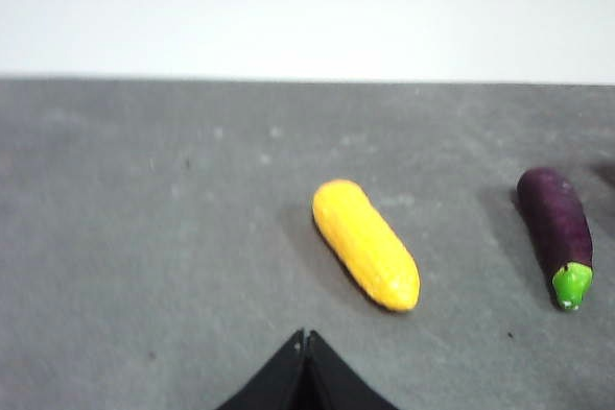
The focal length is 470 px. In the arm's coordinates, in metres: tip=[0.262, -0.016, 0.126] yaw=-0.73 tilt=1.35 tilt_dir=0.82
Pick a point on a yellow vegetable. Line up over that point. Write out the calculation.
Yellow vegetable: at (365, 243)
Spot straight below the gripper: below the image
Error right in the image ≈ 0.045 m
Error up in the image ≈ 0.170 m
Image right, in the arm's axes = (cos(yaw), sin(yaw)) = (cos(-0.73), sin(-0.73)) = (0.745, -0.667)
Image up, in the arm's axes = (-sin(yaw), cos(yaw)) = (0.667, 0.745)
Move = error right × image right + error up × image up = 0.045 × (0.745, -0.667) + 0.170 × (0.667, 0.745) = (0.147, 0.097) m
New position = tip + move = (0.262, -0.016) + (0.147, 0.097) = (0.409, 0.081) m
Length of the move = √(0.147² + 0.097²) = 0.176 m
Already lined up (within 0.02 m)? 0.176 ≥ 0.02, so no
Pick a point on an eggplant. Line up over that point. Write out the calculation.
Eggplant: at (558, 236)
Spot straight below the gripper: below the image
Error right in the image ≈ 0.190 m
Error up in the image ≈ 0.201 m
Image right, in the arm's axes = (cos(yaw), sin(yaw)) = (cos(-0.73), sin(-0.73)) = (0.745, -0.667)
Image up, in the arm's axes = (-sin(yaw), cos(yaw)) = (0.667, 0.745)
Move = error right × image right + error up × image up = 0.190 × (0.745, -0.667) + 0.201 × (0.667, 0.745) = (0.276, 0.023) m
New position = tip + move = (0.262, -0.016) + (0.276, 0.023) = (0.538, 0.007) m
Length of the move = √(0.276² + 0.023²) = 0.277 m
Already lined up (within 0.02 m)? 0.277 ≥ 0.02, so no
